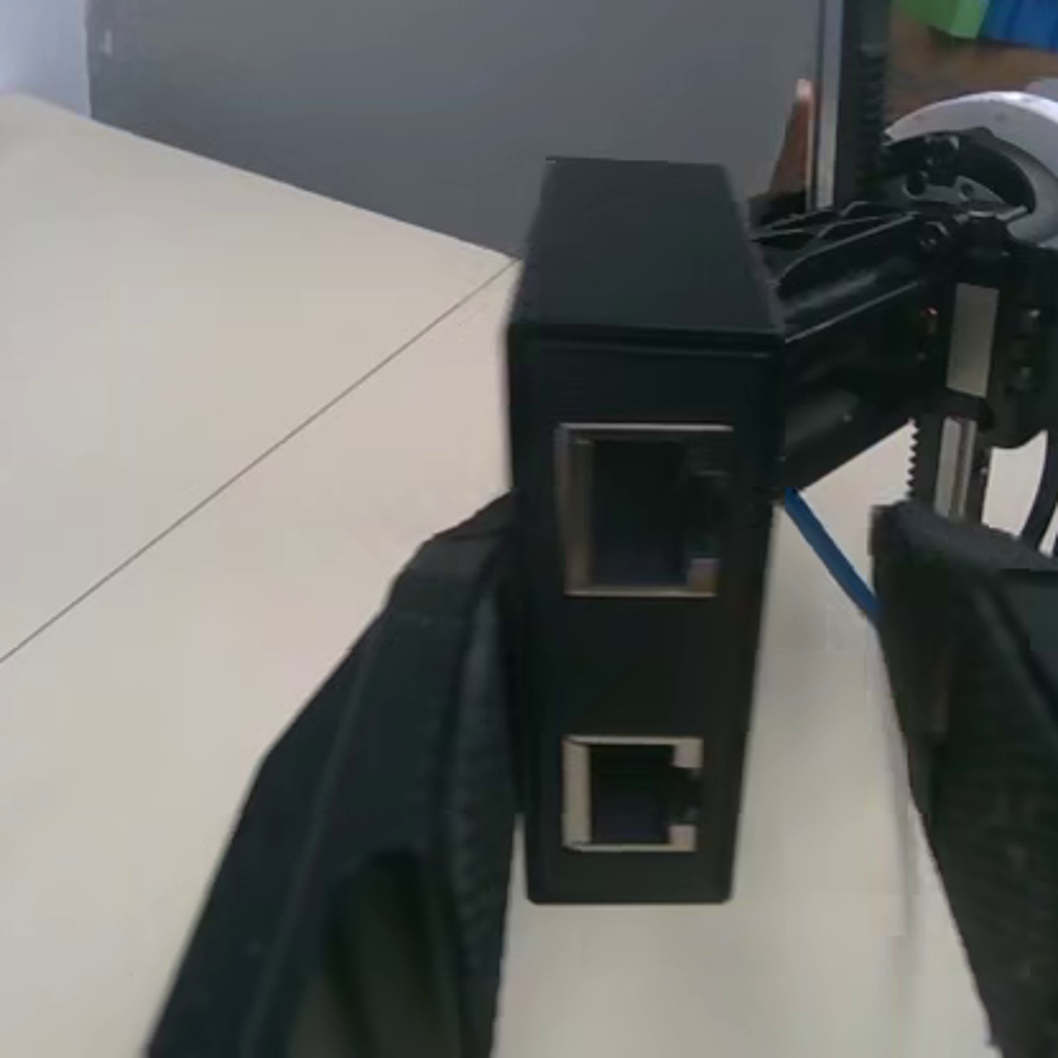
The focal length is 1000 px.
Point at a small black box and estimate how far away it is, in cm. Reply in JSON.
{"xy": [648, 319], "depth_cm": 8.1}
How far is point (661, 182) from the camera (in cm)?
11.8
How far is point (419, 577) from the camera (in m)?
0.08
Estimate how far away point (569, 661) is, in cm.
8.9
